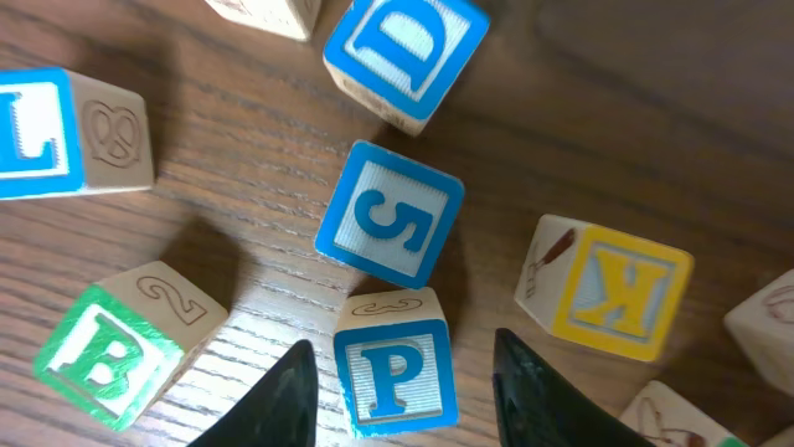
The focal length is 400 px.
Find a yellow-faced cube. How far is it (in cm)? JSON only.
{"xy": [602, 284], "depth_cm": 10.2}
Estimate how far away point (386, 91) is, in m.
0.097
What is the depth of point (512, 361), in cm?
7.8
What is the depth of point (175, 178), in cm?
12.9
